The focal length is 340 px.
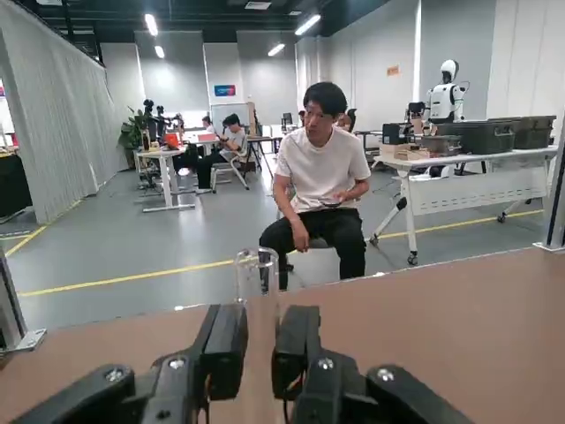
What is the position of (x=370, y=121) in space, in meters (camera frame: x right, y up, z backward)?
(1.625, 1.801, -6.514)

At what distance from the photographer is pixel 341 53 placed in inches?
263.38

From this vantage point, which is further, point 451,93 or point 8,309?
point 451,93

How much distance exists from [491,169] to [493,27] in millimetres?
2242

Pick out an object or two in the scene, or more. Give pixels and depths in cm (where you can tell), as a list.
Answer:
- seated person [320,190]: 168.9 cm
- slender clear test tube [257,287]

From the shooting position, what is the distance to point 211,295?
2.251 m

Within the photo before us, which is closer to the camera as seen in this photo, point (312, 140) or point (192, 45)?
point (312, 140)

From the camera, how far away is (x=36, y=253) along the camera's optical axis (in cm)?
313.2

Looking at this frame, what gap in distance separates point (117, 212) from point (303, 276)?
120.35 inches

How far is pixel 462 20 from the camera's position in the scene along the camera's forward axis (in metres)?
4.415

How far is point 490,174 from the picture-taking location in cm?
261.9

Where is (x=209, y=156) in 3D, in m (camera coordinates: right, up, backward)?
(-1.133, 0.883, -5.120)

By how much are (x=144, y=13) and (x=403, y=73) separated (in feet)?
15.145

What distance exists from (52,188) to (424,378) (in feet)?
16.208

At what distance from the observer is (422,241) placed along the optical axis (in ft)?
9.360

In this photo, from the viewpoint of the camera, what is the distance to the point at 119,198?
5176mm

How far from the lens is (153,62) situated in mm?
6204

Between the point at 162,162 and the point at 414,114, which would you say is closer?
the point at 162,162
